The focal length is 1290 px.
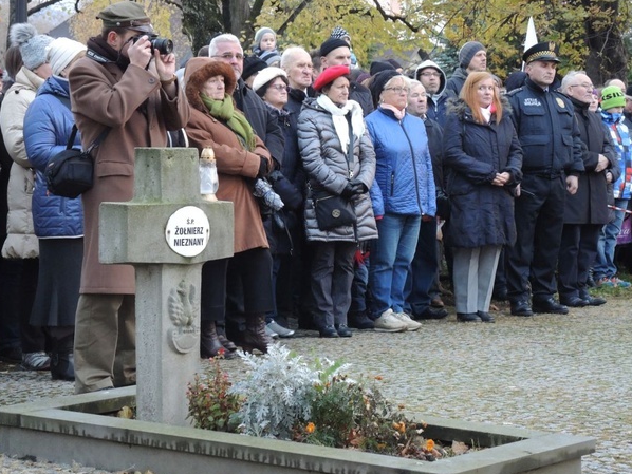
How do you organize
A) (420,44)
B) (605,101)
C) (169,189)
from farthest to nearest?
(420,44) → (605,101) → (169,189)

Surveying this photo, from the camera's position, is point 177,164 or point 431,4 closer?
point 177,164

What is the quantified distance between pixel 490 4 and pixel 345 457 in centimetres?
1795

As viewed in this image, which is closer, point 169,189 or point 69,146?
point 169,189

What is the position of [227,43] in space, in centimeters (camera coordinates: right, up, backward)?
(-67, 148, -982)

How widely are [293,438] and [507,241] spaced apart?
654 cm

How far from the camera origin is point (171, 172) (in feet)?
19.5

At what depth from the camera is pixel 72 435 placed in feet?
19.4

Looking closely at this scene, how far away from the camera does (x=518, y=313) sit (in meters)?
12.5

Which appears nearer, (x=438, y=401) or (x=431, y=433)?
(x=431, y=433)

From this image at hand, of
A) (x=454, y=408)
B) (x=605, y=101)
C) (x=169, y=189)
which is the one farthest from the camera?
(x=605, y=101)

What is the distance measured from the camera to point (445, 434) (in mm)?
5922

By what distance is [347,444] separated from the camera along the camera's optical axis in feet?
18.3

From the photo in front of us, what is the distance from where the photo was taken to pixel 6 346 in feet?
31.6

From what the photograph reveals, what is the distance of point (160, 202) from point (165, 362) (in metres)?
0.74

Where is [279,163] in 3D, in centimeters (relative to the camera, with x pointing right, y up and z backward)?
(-28, 58, -1007)

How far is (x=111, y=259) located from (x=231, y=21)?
64.1ft

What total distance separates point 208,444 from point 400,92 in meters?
6.52

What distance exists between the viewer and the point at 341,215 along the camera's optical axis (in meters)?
10.5

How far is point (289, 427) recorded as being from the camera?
567 cm

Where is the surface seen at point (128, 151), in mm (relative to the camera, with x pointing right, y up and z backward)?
(-1028, 469, -7066)

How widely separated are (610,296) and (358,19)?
1503 cm

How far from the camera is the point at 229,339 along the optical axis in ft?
32.4
